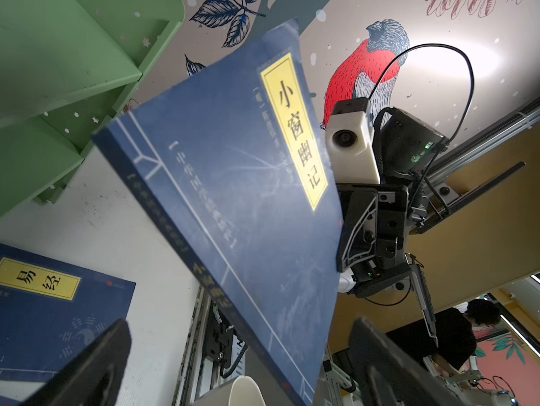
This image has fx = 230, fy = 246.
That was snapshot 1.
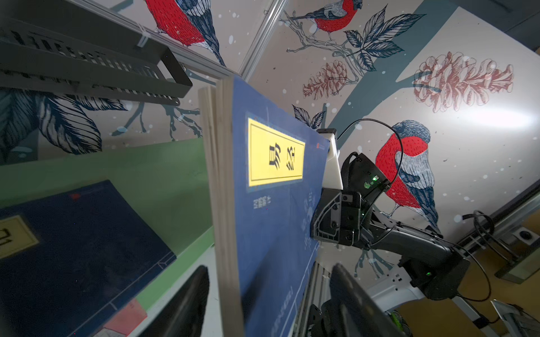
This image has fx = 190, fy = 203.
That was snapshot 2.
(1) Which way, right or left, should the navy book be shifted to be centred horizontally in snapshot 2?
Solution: right
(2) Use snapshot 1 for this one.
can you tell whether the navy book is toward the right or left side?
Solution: left
